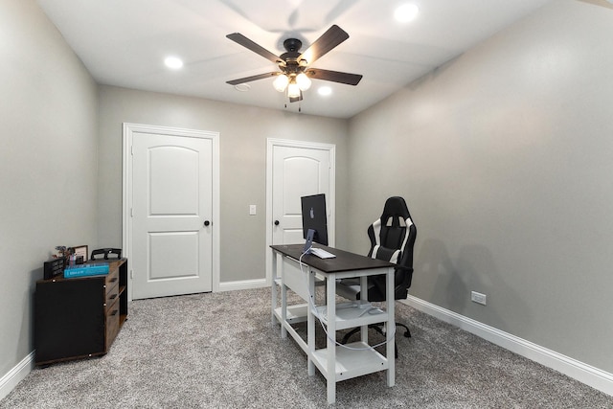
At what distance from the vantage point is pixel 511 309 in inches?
90.7

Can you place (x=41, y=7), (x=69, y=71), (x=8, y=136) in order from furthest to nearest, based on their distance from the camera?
(x=69, y=71), (x=41, y=7), (x=8, y=136)

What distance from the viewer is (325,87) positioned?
3443 mm

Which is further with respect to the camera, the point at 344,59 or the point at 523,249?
the point at 344,59

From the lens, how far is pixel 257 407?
1.62 m

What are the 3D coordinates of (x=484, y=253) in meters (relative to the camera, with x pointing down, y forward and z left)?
(0.42, 2.53, -1.55)

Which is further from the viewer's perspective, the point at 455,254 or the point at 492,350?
the point at 455,254

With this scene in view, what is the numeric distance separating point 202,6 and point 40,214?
6.23 ft

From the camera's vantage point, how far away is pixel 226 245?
3908 millimetres

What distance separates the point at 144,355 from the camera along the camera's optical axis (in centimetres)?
221

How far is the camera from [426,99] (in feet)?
10.3

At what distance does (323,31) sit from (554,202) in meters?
2.15

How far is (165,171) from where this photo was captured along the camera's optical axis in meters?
3.62

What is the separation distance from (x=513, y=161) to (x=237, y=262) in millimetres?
3279

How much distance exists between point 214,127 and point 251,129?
0.50 meters

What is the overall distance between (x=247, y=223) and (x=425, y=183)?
233 cm

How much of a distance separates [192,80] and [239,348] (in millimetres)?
2817

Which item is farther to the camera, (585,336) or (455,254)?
(455,254)

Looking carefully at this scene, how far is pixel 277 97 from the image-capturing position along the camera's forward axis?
374 centimetres

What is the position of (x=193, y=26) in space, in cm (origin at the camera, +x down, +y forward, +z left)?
(-142, 231, 90)

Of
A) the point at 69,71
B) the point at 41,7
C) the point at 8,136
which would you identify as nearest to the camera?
the point at 8,136

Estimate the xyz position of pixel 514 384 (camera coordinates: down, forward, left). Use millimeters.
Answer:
(1133, 1829, -1311)

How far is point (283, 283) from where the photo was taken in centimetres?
248
